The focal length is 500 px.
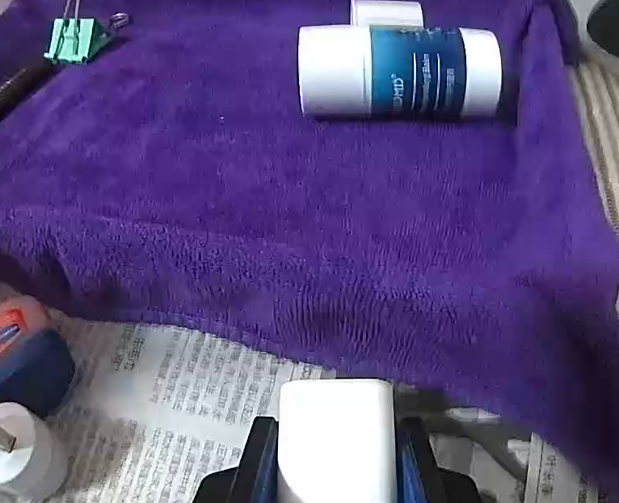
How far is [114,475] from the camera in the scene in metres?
0.120

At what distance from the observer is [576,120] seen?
143 millimetres

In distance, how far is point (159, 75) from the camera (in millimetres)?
231

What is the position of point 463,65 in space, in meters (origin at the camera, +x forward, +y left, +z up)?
(0.166, -0.055, 0.069)

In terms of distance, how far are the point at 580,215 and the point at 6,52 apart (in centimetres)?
32.7

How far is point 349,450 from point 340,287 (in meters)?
0.035

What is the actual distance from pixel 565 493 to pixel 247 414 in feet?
0.292

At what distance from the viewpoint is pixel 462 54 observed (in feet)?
0.545

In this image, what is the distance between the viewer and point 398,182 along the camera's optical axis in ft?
0.561

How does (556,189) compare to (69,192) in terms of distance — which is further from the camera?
(69,192)

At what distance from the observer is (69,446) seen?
0.411 ft

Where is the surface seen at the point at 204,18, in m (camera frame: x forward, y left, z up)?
(0.265, 0.062, 0.138)

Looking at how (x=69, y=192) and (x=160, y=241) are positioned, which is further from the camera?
(x=69, y=192)

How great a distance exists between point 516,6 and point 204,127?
0.513 feet

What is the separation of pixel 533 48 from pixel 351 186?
0.341ft

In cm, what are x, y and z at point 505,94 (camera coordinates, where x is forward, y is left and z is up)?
(19.6, -8.3, 7.0)

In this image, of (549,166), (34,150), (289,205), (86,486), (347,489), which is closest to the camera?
(347,489)

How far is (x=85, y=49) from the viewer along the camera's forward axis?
9.81 inches

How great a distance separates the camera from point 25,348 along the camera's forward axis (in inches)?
4.84

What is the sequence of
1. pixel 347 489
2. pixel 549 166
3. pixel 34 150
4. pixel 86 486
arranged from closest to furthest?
pixel 347 489
pixel 86 486
pixel 549 166
pixel 34 150

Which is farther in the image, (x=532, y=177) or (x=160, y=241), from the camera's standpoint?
(x=532, y=177)

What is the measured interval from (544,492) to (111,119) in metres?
0.223

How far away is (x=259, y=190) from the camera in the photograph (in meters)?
0.174
